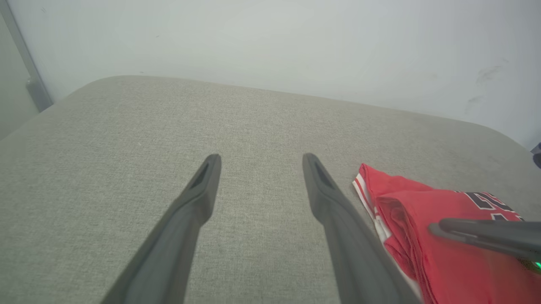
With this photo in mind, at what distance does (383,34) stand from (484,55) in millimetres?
360

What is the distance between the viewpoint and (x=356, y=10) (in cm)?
54.5

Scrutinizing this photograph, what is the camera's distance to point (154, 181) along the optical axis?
0.754 ft

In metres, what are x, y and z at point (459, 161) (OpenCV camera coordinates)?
(0.338, 0.033, 0.359)

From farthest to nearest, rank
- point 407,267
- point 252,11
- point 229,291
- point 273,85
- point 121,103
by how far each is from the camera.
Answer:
point 273,85
point 252,11
point 121,103
point 407,267
point 229,291

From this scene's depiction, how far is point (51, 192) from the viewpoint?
0.679 feet

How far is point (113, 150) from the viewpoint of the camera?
0.851 feet

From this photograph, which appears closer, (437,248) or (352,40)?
(437,248)

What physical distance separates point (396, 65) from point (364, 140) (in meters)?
0.43

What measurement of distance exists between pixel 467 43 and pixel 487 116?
353 millimetres

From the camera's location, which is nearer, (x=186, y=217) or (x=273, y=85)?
(x=186, y=217)

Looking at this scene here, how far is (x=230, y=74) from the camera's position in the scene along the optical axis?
642mm

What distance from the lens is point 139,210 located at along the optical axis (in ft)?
0.66

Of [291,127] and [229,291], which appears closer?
[229,291]

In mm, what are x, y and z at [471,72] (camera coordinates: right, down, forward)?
(665, -234, 656)

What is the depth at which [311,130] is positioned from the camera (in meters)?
0.36

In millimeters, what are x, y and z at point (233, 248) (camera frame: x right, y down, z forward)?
(-34, 97, 190)

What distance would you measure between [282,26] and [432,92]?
21.96 inches

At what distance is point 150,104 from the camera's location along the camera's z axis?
355 millimetres

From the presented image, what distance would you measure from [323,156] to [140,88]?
375mm

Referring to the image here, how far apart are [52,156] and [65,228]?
117 mm

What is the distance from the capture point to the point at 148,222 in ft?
0.64

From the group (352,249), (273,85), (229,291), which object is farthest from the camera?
(273,85)
